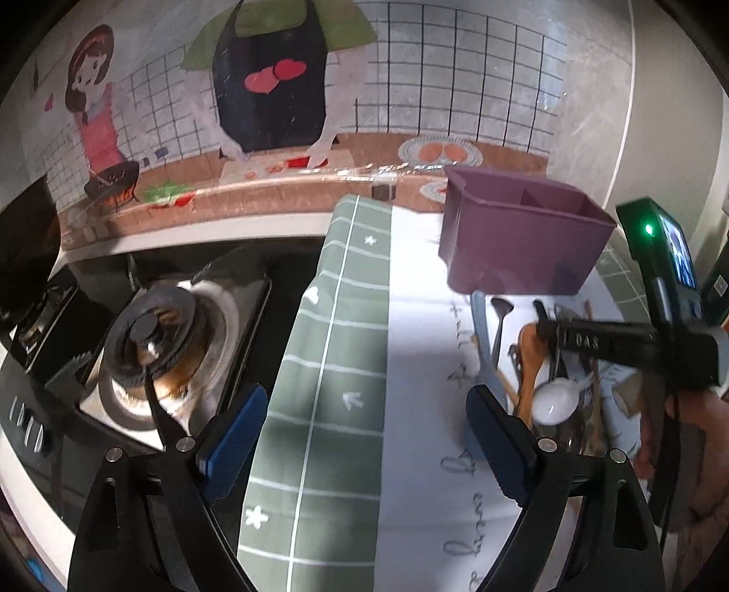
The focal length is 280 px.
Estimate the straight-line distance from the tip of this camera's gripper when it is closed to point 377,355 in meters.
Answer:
0.096

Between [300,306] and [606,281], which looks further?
[606,281]

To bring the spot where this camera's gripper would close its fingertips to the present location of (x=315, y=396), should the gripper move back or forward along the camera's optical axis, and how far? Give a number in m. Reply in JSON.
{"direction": "forward", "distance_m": 0.063}

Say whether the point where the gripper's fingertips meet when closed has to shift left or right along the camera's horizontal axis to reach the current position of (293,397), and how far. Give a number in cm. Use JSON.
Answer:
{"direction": "left", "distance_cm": 5.2}

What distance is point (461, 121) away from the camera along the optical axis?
293 mm

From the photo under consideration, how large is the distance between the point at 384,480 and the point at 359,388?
72 mm

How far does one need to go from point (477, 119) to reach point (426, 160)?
9.7cm

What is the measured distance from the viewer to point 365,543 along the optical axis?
0.126 meters

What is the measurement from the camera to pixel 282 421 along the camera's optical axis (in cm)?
17.6

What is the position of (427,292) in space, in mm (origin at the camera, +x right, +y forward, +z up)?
(61, 276, 16)

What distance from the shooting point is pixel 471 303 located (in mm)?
266

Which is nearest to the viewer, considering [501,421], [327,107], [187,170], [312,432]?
[501,421]

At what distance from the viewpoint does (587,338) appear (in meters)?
0.170

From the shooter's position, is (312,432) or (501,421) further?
(312,432)

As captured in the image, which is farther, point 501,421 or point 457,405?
point 457,405

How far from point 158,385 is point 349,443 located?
161mm

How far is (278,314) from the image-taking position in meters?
0.255

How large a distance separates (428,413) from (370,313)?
10.4 centimetres

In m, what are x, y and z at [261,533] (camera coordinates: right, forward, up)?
(-0.063, 0.119, -0.135)

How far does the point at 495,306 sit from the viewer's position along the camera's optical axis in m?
0.263

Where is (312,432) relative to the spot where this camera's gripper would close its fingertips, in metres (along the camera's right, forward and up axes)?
(-0.036, 0.045, -0.050)

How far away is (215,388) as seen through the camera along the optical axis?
196mm

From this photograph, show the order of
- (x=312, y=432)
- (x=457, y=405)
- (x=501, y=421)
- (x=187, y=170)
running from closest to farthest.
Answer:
1. (x=501, y=421)
2. (x=312, y=432)
3. (x=457, y=405)
4. (x=187, y=170)

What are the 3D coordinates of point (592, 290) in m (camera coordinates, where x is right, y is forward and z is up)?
(0.294, 0.276, 0.023)

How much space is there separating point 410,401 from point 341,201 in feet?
0.926

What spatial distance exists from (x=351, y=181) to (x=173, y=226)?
334 mm

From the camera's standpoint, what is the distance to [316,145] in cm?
33.3
